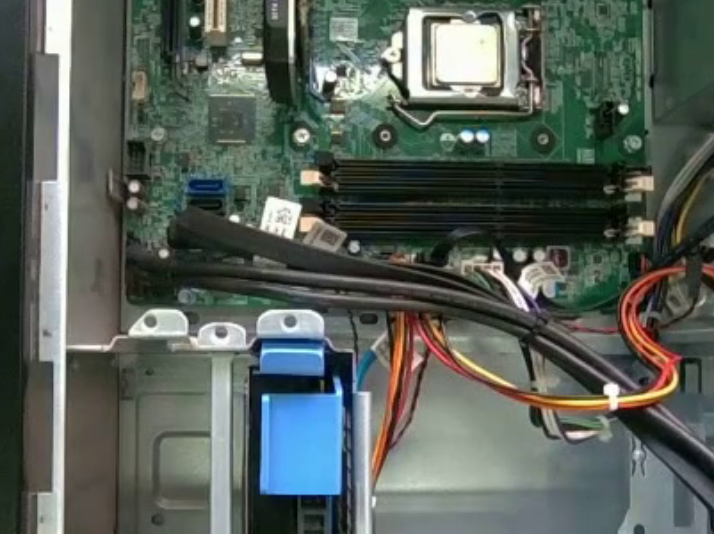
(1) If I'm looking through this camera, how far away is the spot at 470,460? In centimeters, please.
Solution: Approx. 33.7 cm.
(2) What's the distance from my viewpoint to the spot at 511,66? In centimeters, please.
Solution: Approx. 34.3 cm.
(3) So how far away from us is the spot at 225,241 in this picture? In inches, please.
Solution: Approx. 10.1 in.
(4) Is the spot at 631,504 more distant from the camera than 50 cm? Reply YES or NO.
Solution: NO.
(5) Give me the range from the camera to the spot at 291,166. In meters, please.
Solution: Approx. 0.331 m.
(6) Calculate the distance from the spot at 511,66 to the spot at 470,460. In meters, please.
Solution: Approx. 0.188 m.
